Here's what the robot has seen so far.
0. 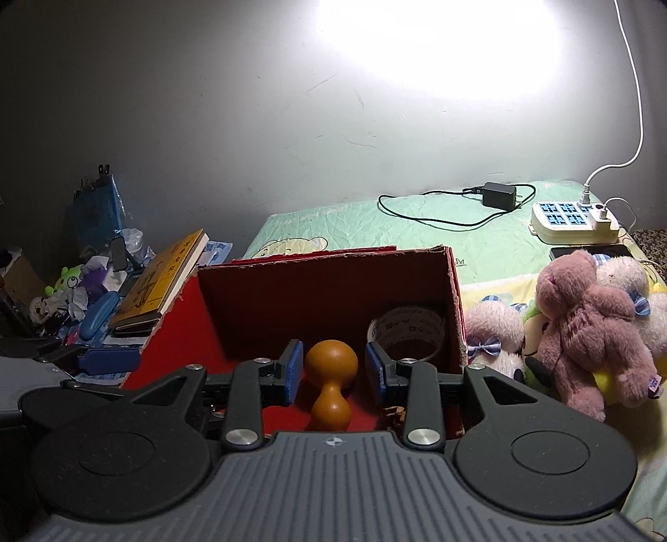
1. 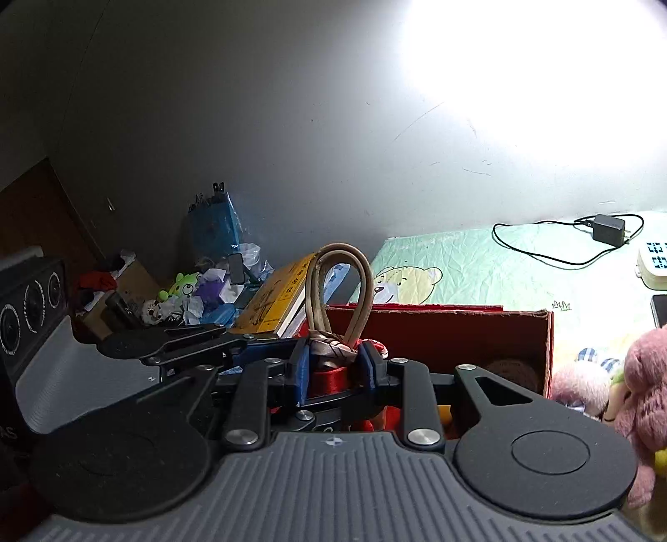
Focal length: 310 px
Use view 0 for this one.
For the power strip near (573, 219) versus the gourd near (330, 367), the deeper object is the power strip.
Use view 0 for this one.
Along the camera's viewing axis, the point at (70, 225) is 84.5 cm out.
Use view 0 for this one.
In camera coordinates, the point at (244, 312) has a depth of 38.5 cm.
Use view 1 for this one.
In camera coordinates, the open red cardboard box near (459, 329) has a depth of 31.3 cm.
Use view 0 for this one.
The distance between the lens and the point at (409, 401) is 7.3 cm.
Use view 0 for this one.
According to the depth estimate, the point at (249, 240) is 79.1 cm from the camera.
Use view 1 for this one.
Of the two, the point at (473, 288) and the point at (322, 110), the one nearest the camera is the point at (473, 288).
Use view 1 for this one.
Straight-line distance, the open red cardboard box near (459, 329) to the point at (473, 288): 21.4 cm.
